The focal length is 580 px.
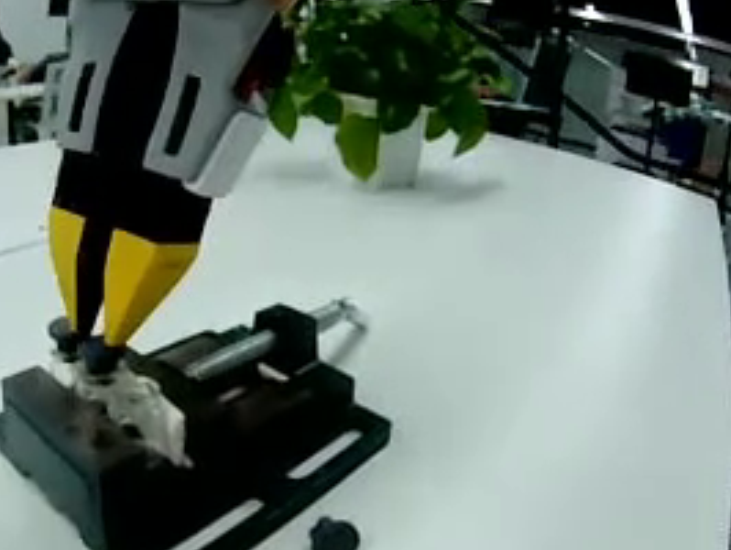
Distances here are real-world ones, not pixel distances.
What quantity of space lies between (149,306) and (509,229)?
603 millimetres

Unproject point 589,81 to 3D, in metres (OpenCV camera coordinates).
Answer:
(2.176, -1.834, 5.035)

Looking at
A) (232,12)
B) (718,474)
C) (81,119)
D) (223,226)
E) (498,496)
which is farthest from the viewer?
(223,226)

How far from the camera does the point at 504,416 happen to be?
31.6 centimetres

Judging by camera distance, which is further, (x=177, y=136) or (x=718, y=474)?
(x=718, y=474)

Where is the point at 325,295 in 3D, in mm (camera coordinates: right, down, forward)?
(-30, 15, 443)

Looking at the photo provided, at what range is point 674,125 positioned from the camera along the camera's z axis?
4.47 metres

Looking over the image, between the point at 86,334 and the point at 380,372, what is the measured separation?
18.6cm

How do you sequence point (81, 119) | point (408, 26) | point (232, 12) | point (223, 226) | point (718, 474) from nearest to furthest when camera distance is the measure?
point (232, 12) < point (81, 119) < point (718, 474) < point (223, 226) < point (408, 26)

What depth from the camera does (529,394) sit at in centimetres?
34.3

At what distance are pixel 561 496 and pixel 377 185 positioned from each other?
2.070ft

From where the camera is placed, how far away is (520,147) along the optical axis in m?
1.75

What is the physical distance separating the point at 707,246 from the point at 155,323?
947 mm

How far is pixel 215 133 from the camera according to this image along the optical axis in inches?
6.69

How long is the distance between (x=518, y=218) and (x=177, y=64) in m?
0.68

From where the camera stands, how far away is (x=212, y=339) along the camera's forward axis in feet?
1.02

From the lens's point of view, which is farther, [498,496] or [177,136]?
[498,496]

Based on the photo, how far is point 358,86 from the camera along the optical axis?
2.520 feet

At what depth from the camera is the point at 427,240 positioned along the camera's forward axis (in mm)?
623

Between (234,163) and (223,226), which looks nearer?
(234,163)

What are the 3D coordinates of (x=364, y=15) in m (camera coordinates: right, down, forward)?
(0.013, -0.365, 0.768)

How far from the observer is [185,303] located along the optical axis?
0.39 m
